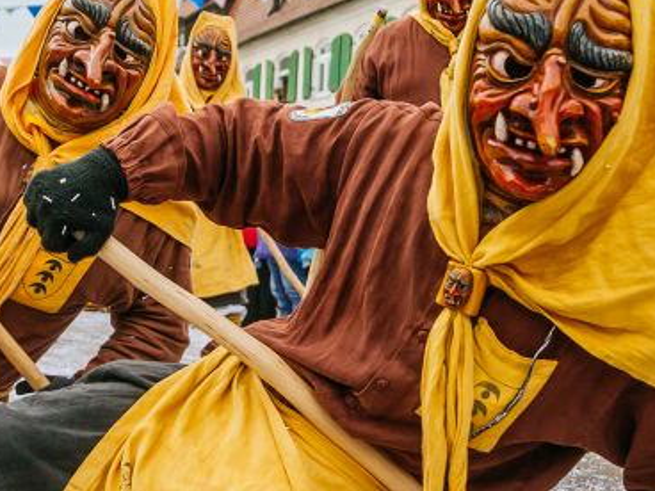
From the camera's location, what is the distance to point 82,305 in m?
2.87

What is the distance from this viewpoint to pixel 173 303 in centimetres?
211

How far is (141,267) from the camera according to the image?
7.04ft

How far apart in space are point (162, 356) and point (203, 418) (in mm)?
846

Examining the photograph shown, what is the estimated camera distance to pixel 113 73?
2715mm

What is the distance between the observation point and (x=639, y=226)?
178 cm

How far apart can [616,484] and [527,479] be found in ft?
10.2

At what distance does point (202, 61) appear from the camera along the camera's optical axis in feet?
21.1

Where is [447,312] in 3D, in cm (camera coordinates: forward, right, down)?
(185, 20, 11)

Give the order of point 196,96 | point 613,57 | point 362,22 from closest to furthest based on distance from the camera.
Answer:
point 613,57 < point 196,96 < point 362,22

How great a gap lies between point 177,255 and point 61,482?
995mm

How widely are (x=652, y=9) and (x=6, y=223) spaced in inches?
63.6

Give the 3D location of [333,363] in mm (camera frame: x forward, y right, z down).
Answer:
(1964, 10, 216)

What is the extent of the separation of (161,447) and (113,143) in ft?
1.89

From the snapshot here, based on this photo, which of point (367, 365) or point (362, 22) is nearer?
point (367, 365)

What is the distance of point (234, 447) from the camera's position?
1926mm

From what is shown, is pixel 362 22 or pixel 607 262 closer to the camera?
pixel 607 262

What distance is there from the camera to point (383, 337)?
1952mm

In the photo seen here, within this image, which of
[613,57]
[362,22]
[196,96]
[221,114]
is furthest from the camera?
[362,22]

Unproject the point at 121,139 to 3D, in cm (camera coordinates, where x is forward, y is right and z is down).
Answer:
(205, -39, -20)

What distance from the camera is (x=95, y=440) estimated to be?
203cm

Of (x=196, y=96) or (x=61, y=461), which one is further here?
(x=196, y=96)

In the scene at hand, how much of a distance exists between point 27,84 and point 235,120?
868 millimetres
